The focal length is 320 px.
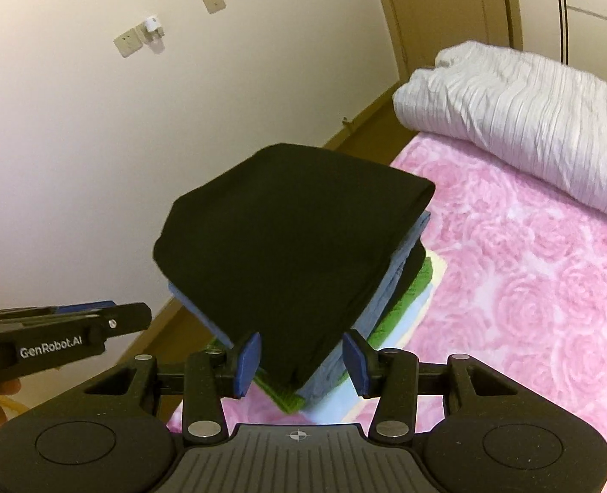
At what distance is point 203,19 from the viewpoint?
998mm

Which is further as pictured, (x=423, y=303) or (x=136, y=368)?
(x=423, y=303)

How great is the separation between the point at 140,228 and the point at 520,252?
4.304 feet

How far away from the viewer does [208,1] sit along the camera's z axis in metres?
0.968

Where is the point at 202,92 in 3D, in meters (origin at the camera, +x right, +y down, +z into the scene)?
(-0.415, -0.642, 1.158)

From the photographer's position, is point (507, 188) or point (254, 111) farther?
point (254, 111)

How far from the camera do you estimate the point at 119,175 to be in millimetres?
1054

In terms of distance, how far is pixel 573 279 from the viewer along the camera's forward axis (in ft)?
1.481

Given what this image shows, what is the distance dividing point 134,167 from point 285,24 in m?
0.974

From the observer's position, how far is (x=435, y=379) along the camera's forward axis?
0.278ft

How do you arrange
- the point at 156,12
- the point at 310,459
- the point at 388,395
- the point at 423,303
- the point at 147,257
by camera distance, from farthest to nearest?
the point at 147,257 > the point at 156,12 > the point at 423,303 > the point at 388,395 > the point at 310,459

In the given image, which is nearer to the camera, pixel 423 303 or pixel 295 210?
pixel 295 210

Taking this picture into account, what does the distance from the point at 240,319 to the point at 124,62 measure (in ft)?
3.656

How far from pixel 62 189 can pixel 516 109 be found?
4.711ft

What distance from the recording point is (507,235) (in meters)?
0.562

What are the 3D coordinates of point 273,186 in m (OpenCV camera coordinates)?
(-0.034, -0.070, 0.362)

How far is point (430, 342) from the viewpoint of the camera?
1.563 feet

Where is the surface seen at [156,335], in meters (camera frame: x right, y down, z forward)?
(-0.728, 0.433, 1.409)

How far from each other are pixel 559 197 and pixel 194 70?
1.306 metres

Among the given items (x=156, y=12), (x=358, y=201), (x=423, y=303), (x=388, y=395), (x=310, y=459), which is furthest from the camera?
(x=156, y=12)

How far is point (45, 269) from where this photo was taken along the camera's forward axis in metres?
0.940

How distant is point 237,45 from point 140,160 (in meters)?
0.647

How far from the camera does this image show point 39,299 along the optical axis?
37.23 inches
